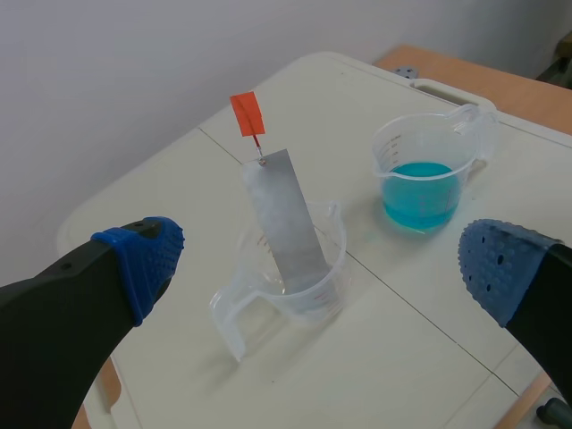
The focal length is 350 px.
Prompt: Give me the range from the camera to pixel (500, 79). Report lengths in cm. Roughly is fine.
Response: 81 centimeters

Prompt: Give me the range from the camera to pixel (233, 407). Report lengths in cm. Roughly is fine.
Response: 31 centimeters

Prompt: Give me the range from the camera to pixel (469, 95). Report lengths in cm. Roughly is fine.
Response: 49 centimeters

